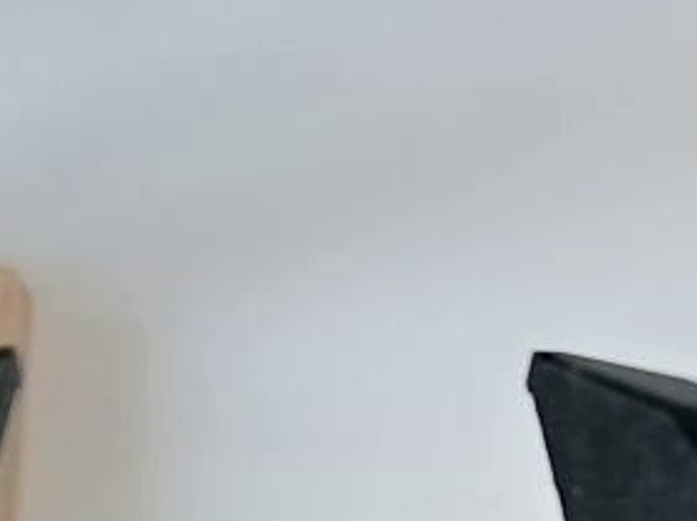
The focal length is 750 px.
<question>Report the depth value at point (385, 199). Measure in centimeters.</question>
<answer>24.2 cm</answer>
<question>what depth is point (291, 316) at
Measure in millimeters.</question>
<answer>208 mm</answer>
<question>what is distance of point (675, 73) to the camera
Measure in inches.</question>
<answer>11.6 in</answer>
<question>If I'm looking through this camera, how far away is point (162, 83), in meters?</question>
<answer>0.271 m</answer>
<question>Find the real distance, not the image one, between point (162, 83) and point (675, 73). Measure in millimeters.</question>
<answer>182 mm</answer>
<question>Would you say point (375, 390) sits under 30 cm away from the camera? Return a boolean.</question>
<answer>true</answer>
